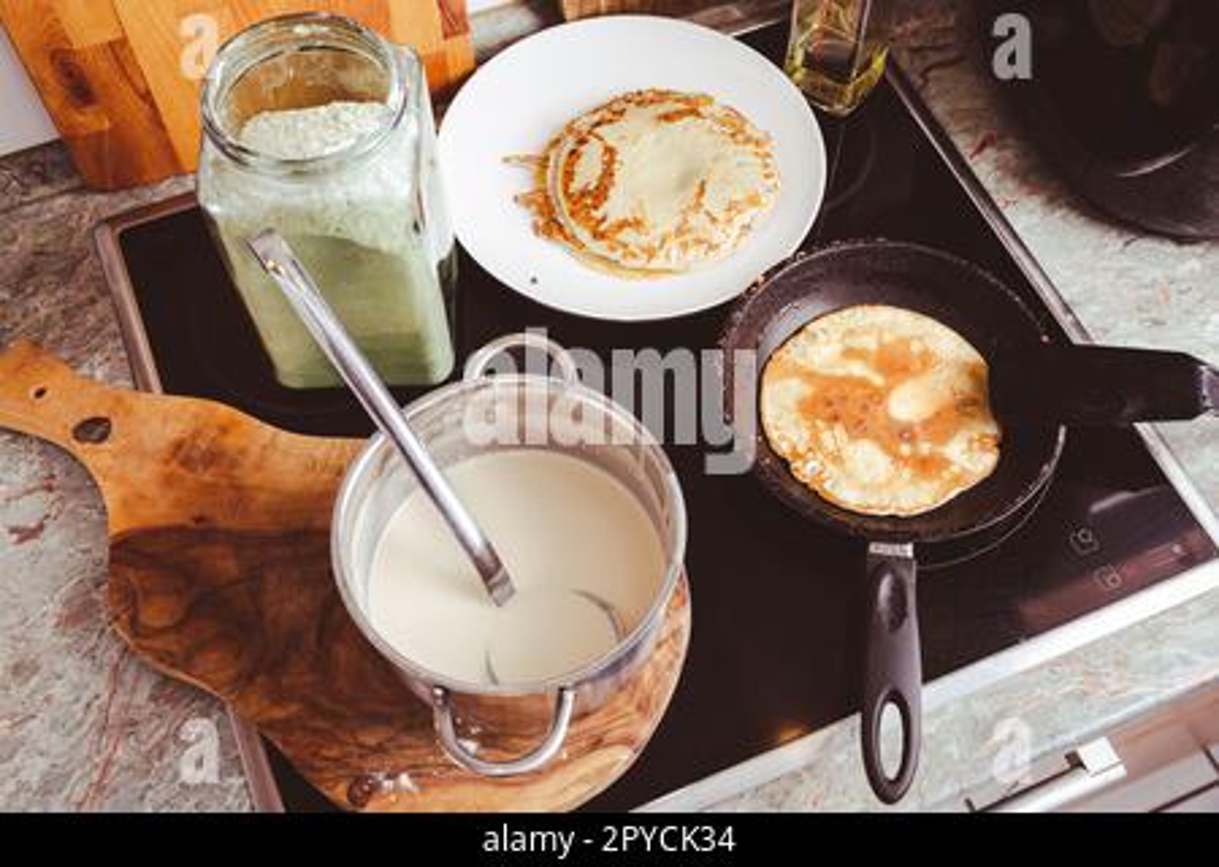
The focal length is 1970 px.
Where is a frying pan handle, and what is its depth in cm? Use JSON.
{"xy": [892, 667], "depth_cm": 111.1}
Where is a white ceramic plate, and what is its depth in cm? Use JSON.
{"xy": [583, 85], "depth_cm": 136.4}
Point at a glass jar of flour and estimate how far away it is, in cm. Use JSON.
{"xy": [331, 193], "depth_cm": 109.7}
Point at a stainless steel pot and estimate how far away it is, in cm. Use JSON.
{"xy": [478, 434], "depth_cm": 113.5}
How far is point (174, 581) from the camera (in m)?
1.168
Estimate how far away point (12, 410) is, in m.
1.219
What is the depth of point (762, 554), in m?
1.198
